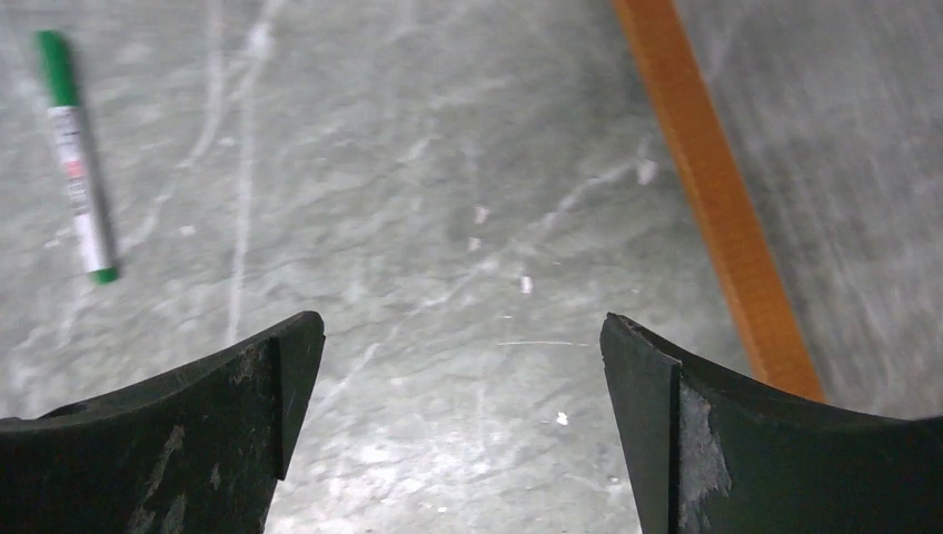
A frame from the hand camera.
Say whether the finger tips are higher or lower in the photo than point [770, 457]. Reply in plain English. The finger tips are higher in the photo.
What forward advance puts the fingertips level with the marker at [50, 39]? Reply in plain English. For the fingertips to be even with the marker at [50, 39], the arm must advance 183mm.
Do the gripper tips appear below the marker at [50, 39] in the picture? Yes.
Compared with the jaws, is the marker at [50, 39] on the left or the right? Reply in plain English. Relative to the gripper, the marker at [50, 39] is on the left.
